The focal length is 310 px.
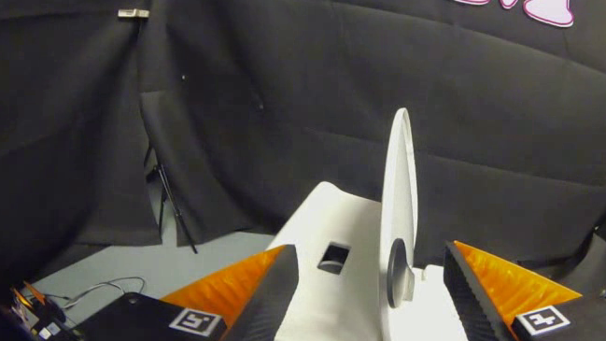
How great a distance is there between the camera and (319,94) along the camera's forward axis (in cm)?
78.7

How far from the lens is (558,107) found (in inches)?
22.71

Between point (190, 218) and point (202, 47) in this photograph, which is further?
point (190, 218)

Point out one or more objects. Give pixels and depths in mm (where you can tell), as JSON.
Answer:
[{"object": "toilet lid", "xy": [401, 196]}, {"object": "black cloth wall", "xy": [293, 65], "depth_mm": 770}, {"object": "floor", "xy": [162, 266], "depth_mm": 978}]

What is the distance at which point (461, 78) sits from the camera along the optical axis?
2.096ft

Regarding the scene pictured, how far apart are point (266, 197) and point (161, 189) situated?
17.75 inches

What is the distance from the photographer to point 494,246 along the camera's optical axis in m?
0.855

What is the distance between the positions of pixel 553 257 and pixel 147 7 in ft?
5.544

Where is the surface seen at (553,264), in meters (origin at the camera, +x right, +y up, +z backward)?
(0.935, -0.493, -0.863)

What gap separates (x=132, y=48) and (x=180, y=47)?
0.166m

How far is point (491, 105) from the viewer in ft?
2.111

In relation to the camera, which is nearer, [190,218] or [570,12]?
[570,12]

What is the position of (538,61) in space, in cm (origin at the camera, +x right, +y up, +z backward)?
(57.2, 29.7, -54.2)

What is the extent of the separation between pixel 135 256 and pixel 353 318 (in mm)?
972

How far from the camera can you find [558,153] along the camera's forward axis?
2.081 ft

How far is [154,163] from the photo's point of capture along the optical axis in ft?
3.436

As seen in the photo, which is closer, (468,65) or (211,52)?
(468,65)

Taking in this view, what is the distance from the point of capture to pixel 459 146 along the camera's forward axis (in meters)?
0.727
